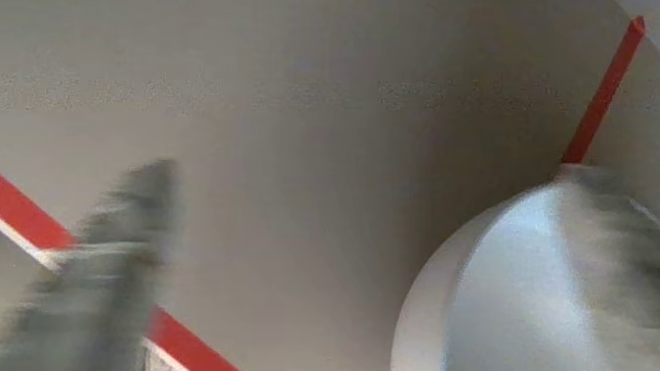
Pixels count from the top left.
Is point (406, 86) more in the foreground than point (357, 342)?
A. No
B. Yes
A. No

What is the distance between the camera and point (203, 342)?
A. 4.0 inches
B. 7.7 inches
B. 7.7 inches

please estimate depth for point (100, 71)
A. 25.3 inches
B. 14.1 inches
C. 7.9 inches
C. 7.9 inches

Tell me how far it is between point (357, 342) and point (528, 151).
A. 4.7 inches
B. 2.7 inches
A. 4.7 inches

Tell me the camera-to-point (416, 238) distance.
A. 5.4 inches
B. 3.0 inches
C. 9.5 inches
C. 9.5 inches

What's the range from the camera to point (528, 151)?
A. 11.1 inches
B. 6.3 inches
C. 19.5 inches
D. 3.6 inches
A. 11.1 inches

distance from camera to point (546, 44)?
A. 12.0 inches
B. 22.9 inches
A. 12.0 inches

